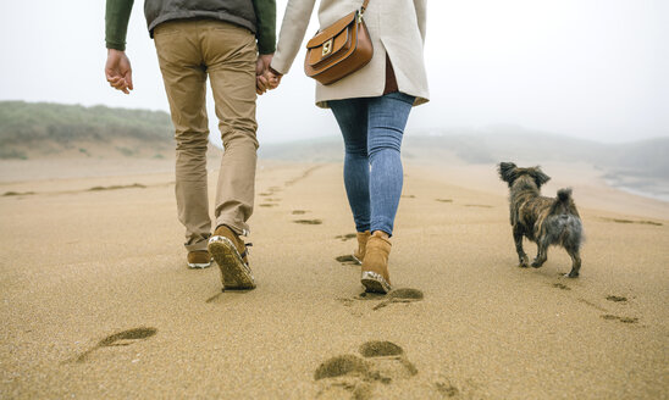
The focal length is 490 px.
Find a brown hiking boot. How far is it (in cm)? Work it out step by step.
Position in the image: (231, 259)
Opposite edges: (219, 227), (243, 288)
Size in the image = √((243 − 219)² + (288 − 227)²) = 66 px
Real size ≈ 23.4 cm
Depth = focal length × real size / size in the image = 490 × 23.4 / 66 = 173.7 cm
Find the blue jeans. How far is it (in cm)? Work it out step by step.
Position in the image: (372, 156)
Opposite edges: (372, 98), (374, 231)
Size in the image = √((374 − 372)² + (231 − 98)²) = 133 px
Real size ≈ 52.3 cm
Depth = focal length × real size / size in the image = 490 × 52.3 / 133 = 192.7 cm
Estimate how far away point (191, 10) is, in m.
1.814
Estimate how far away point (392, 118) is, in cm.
190.8
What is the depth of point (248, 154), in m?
1.913
